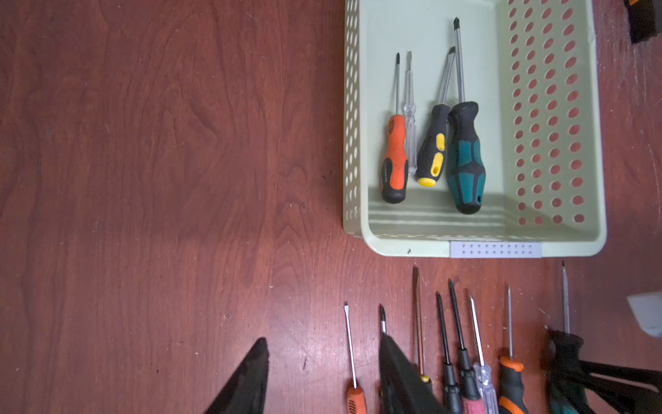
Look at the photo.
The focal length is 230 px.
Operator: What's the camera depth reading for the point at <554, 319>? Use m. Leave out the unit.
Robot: 0.273
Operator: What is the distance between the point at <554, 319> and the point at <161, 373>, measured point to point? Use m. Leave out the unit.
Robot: 0.417
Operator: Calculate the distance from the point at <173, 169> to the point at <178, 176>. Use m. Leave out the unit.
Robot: 0.008
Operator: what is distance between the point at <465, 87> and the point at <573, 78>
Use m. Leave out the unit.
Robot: 0.090
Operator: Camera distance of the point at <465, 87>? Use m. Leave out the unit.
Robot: 0.273
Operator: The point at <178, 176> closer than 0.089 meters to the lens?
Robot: no
